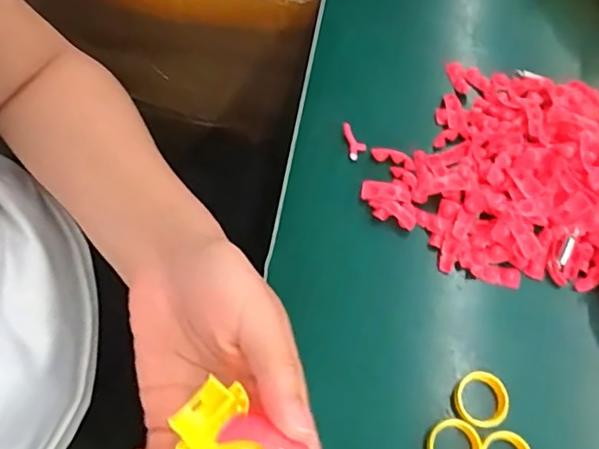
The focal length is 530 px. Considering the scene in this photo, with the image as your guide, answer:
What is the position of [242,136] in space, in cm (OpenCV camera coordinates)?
(-6.2, -9.9, 58.9)

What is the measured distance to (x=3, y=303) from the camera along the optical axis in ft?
1.111

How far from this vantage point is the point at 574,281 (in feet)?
0.971

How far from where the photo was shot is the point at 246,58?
49.6 cm

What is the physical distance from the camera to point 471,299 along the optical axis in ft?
0.968

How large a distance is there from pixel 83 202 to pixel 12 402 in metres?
0.127

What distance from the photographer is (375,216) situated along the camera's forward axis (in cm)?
31.8

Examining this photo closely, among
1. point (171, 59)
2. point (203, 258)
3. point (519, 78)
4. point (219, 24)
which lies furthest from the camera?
point (171, 59)

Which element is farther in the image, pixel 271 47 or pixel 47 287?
pixel 271 47

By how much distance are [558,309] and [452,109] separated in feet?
0.461

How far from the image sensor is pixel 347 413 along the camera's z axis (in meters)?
0.284

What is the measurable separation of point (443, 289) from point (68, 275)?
0.252 meters

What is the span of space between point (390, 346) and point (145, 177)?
164 millimetres

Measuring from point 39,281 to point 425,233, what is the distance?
24.9 cm

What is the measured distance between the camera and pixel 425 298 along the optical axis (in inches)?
11.70

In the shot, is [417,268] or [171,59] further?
[171,59]

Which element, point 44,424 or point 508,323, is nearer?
point 508,323

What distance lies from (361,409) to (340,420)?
1.2 cm

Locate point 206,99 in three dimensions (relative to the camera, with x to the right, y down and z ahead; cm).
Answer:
(-9.6, -13.2, 55.5)

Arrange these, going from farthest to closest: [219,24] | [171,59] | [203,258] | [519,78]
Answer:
1. [171,59]
2. [219,24]
3. [519,78]
4. [203,258]

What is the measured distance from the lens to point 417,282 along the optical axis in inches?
11.86

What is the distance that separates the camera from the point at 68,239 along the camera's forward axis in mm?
397

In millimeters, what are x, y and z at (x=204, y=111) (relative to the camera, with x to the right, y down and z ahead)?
(-101, -122, 571)
